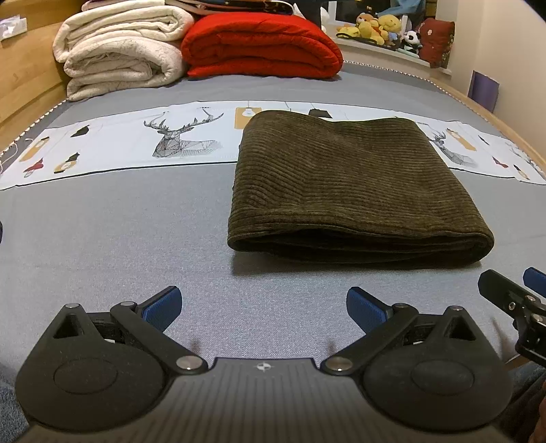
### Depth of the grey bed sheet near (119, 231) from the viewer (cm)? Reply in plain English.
About 28.5 centimeters.

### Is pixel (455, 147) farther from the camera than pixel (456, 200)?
Yep

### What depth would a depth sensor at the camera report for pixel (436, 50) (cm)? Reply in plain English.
The camera is 92.8 centimeters from pixel (436, 50).

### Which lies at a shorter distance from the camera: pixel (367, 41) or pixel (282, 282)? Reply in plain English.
Should be pixel (282, 282).

